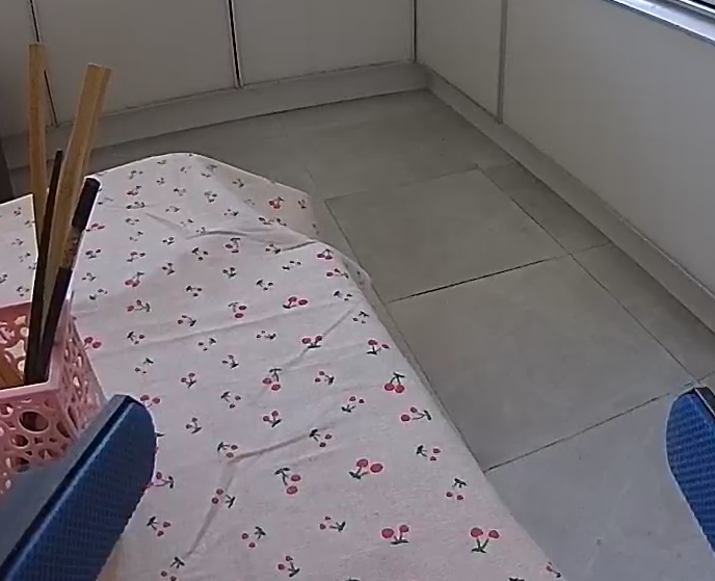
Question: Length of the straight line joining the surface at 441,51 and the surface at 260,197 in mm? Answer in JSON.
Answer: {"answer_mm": 793}

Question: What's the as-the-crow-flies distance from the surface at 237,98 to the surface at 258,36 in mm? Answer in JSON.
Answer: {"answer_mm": 143}

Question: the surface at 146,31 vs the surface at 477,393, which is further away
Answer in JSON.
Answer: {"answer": "surface at 146,31"}

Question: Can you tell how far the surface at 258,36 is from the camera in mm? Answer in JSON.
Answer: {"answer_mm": 1248}

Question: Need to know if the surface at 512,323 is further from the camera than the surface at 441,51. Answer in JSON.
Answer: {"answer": false}

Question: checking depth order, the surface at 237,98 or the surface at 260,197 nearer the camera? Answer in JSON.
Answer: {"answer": "surface at 260,197"}

